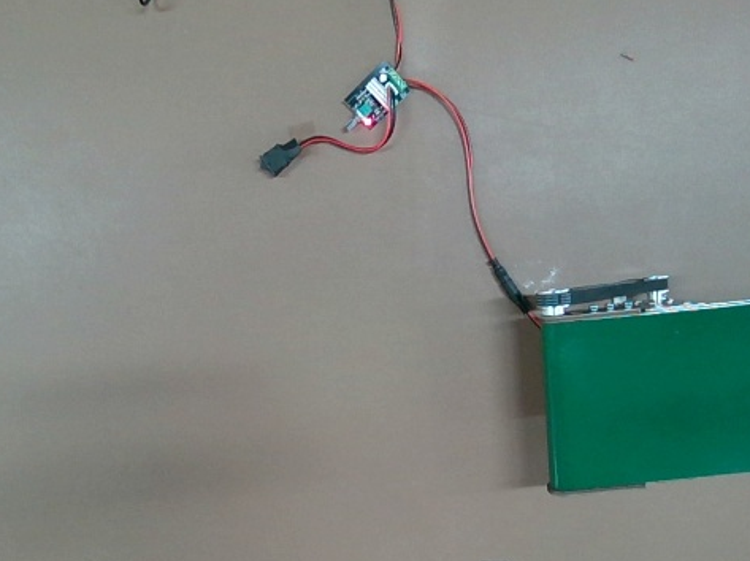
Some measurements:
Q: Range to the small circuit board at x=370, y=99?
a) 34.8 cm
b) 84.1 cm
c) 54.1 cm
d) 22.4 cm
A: c
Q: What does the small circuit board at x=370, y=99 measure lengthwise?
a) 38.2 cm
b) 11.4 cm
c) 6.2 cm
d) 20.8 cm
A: c
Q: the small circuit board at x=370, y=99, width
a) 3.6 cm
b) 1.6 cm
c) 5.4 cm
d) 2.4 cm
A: a
